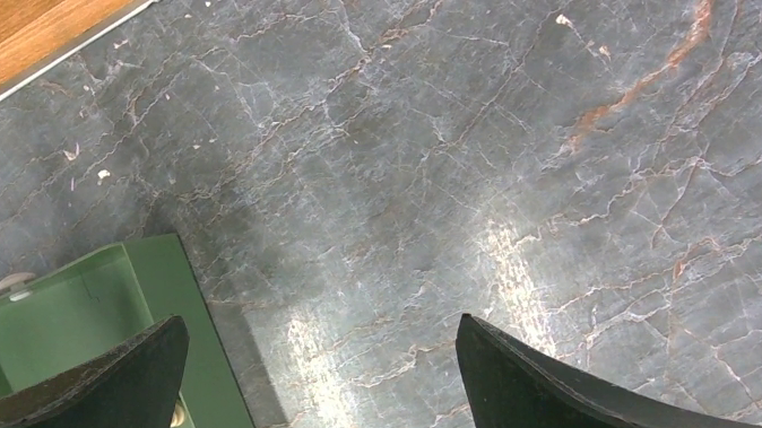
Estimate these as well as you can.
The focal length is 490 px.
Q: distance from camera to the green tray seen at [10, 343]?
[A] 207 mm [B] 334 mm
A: B
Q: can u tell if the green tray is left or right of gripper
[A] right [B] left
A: B
